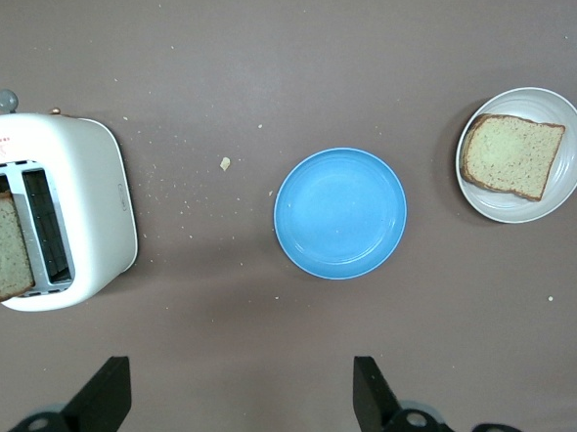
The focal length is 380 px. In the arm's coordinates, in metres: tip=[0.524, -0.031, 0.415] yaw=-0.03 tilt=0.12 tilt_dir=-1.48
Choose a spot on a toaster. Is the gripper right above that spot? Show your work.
Toaster: at (88, 202)
Spot straight below the gripper: (256, 204)
Gap right in the picture ≈ -0.188 m
Gap up in the picture ≈ 0.030 m
Picture right, in the arm's axes = (cos(yaw), sin(yaw)) = (cos(-0.03), sin(-0.03)) = (1.000, -0.030)
Picture up, in the arm's axes = (-sin(yaw), cos(yaw)) = (0.030, 1.000)
Move = gap right × picture right + gap up × picture up = -0.188 × (1.000, -0.030) + 0.030 × (0.030, 1.000) = (-0.187, 0.036) m
Target = tip + move = (0.524, -0.031) + (-0.187, 0.036) = (0.337, 0.005) m
Length of the move = √((-0.187)² + 0.036²) = 0.190 m
Lined up (within 0.02 m)? 0.190 ≥ 0.02, so no
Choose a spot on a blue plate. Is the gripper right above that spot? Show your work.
Blue plate: at (340, 213)
Spot straight below the gripper: (256, 204)
Gap right in the picture ≈ 0.129 m
Gap up in the picture ≈ -0.015 m
Picture right, in the arm's axes = (cos(yaw), sin(yaw)) = (cos(-0.03), sin(-0.03)) = (1.000, -0.030)
Picture up, in the arm's axes = (-sin(yaw), cos(yaw)) = (0.030, 1.000)
Move = gap right × picture right + gap up × picture up = 0.129 × (1.000, -0.030) + (-0.015) × (0.030, 1.000) = (0.129, -0.019) m
Target = tip + move = (0.524, -0.031) + (0.129, -0.019) = (0.653, -0.050) m
Length of the move = √(0.129² + (-0.019)²) = 0.130 m
Lined up (within 0.02 m)? 0.130 ≥ 0.02, so no
